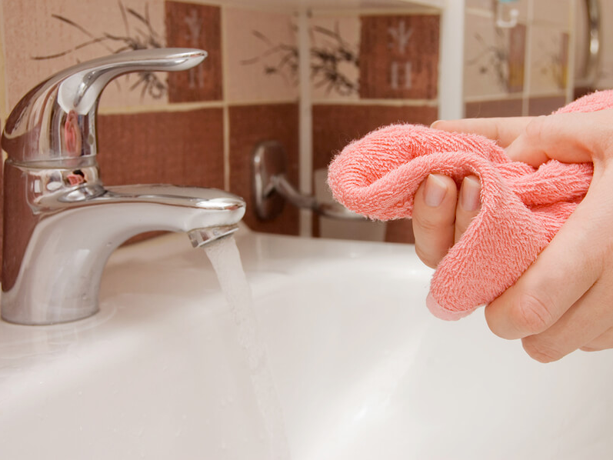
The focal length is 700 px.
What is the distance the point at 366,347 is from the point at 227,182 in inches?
10.0

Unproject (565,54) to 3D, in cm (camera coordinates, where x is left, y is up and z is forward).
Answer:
(-37, 25, 100)

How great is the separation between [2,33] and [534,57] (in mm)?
699

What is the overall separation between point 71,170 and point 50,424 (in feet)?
0.50

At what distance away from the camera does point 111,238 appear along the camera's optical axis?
1.53ft

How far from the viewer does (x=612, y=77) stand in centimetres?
96

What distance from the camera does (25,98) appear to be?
42cm

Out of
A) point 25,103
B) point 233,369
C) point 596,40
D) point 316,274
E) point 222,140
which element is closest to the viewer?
point 25,103

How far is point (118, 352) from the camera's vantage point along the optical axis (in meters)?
0.43

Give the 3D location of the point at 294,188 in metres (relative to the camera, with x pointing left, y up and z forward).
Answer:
(0.01, 0.05, 0.81)

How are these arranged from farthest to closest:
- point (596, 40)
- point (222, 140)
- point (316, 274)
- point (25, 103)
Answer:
point (596, 40), point (222, 140), point (316, 274), point (25, 103)

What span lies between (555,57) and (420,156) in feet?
2.52

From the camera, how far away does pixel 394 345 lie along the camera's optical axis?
23.3 inches

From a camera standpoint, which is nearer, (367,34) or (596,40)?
(367,34)

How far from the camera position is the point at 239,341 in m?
0.46

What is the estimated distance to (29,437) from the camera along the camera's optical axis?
36 cm

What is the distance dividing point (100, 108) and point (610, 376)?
44 cm

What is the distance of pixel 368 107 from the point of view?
0.81 metres

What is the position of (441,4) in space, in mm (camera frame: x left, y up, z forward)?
(-143, 239, 738)

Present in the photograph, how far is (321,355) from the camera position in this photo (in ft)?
1.92

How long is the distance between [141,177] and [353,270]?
0.21 metres

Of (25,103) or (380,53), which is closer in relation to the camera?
(25,103)
